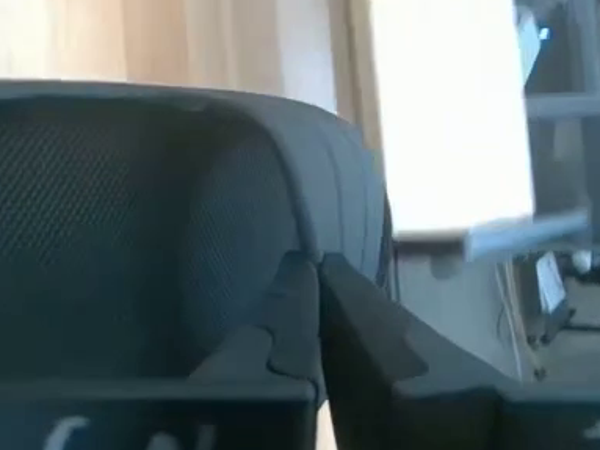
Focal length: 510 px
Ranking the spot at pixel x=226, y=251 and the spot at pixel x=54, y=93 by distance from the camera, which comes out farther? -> The spot at pixel x=226, y=251.
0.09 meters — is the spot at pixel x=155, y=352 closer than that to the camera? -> No.
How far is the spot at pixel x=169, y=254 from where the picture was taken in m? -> 0.128 meters.
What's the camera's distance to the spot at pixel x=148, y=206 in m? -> 0.124 meters.
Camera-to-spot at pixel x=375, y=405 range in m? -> 0.066 meters.
